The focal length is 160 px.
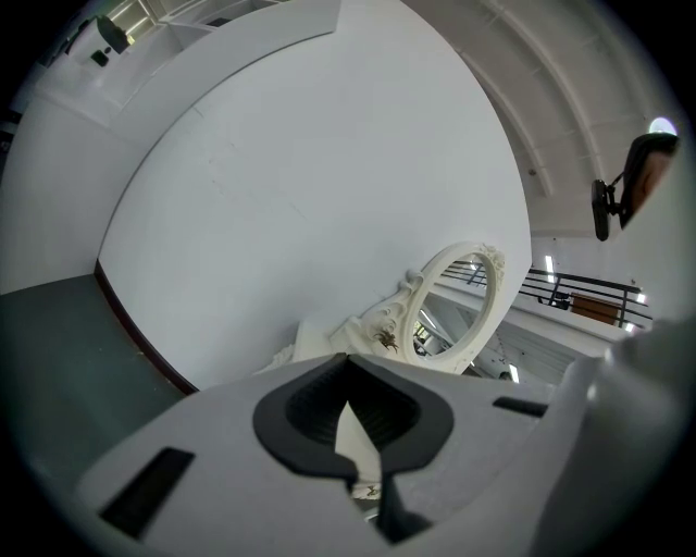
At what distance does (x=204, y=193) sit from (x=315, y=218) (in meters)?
0.42

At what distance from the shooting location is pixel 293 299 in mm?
551

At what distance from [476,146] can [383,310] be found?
100.3cm

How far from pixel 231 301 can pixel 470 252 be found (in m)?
0.98

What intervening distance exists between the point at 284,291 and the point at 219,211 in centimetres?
36.3

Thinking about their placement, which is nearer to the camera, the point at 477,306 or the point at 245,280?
the point at 245,280

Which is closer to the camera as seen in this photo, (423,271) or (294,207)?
(294,207)

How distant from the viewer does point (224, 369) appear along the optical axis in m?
0.53

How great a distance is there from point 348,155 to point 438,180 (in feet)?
1.30

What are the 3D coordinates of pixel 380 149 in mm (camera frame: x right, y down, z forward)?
(124, -480, 528)

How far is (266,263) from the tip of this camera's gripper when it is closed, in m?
0.50

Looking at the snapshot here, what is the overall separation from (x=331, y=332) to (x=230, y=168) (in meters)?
0.71

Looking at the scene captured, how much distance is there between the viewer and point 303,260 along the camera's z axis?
541mm

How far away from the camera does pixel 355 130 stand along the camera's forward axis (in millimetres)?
499

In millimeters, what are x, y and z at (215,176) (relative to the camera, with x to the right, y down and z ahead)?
(-466, -349, 433)

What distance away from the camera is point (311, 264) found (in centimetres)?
54.8

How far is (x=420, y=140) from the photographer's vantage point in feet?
1.80

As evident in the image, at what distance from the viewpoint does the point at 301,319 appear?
56.7cm

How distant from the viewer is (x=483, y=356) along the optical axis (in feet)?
13.50

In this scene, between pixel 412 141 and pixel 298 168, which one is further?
pixel 412 141

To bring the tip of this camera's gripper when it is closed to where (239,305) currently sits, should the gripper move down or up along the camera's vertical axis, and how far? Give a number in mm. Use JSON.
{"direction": "down", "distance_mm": 53}

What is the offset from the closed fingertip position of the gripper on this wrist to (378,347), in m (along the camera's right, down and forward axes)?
(0.097, 0.191, 0.409)

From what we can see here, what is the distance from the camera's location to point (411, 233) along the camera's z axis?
60.3 centimetres

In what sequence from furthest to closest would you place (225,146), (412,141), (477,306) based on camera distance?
(477,306)
(412,141)
(225,146)

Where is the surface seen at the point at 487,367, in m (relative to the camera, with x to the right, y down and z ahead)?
(4.835, 3.183, 4.175)

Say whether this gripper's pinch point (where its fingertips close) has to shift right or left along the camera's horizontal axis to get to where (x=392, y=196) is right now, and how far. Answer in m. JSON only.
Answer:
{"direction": "right", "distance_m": 0.158}

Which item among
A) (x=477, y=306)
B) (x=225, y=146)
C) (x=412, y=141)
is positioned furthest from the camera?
(x=477, y=306)
